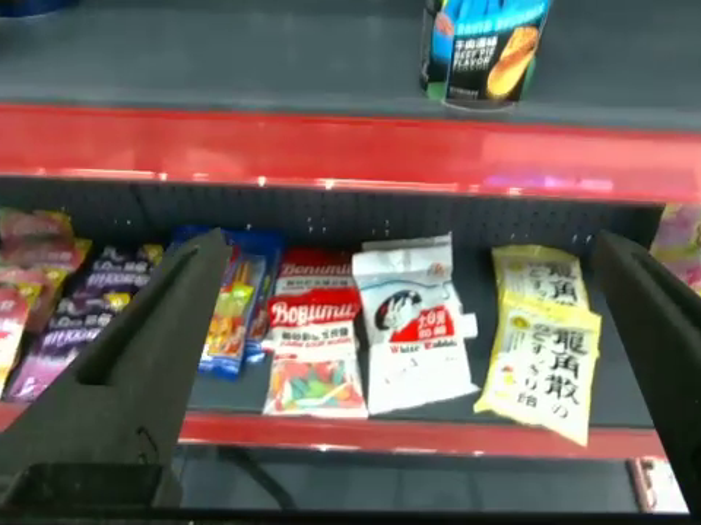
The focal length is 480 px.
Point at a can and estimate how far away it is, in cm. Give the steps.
Position in the image: (485, 53)
Edge pixels: (422, 54), (535, 54)
Apparent span = 535 - 422 = 113 px
True span ≈ 6.0 cm
Distance = focal length × true span / apparent span = 480 × 6.0 / 113 = 25.5 cm
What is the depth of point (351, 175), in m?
0.28
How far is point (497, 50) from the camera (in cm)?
24.2
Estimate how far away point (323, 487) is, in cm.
89.5
